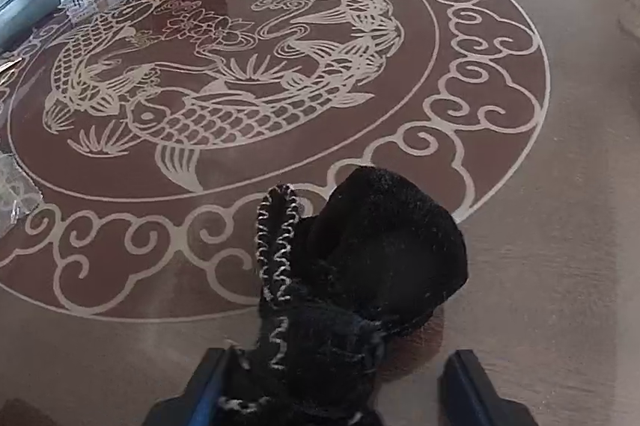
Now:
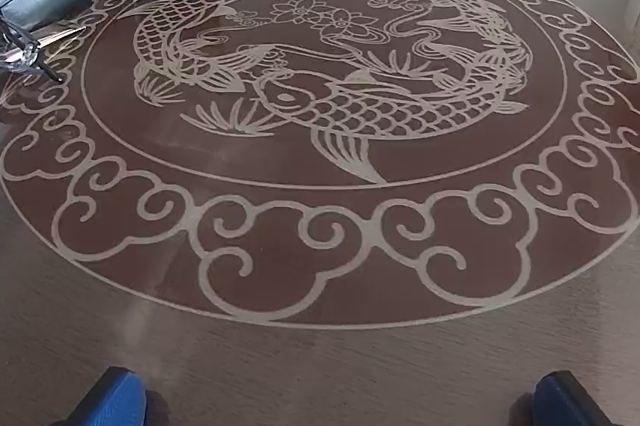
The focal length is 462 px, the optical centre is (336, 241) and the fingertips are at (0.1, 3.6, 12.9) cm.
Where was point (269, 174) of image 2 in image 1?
[115, 190]
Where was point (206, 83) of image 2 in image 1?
[93, 108]
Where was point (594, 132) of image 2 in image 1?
[446, 115]
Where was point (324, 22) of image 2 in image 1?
[204, 34]
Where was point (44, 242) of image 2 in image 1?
out of view
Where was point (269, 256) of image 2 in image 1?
[101, 261]
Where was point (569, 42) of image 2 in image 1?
[456, 18]
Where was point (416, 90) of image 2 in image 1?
[261, 93]
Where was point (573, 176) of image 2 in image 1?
[401, 166]
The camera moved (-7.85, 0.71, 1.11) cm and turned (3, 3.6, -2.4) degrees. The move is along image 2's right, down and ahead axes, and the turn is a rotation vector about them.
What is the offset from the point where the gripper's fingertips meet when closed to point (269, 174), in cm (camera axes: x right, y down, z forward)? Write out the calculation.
Same point in image 1: (115, 190)
Lens distortion: too large to triangulate
Depth by eye ≈ 16.0 cm
Right of the camera = (x − centre x) × depth / focal length = (269 − 336) × 16.0 / 462 = -2.3 cm
Down from the camera = (y − centre y) × depth / focal length = (174 − 241) × 16.0 / 462 = -2.3 cm
From the fingertips = (right, down, depth) − fingertips = (-2.3, -2.3, 16.0) − (0.1, 3.6, 12.9) = (-2.4, -5.9, 3.1) cm
Between the fingers? no
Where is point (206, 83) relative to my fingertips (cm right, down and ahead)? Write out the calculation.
Same point in image 1: (93, 108)
Lens distortion: too large to triangulate
Depth by eye ≈ 19.3 cm
Right of the camera ≈ -5.8 cm
Down from the camera ≈ -7.1 cm
From the fingertips = (right, down, depth) − fingertips = (-5.8, -7.1, 19.3) − (0.1, 3.6, 12.9) = (-5.9, -10.7, 6.4) cm
Between the fingers? no
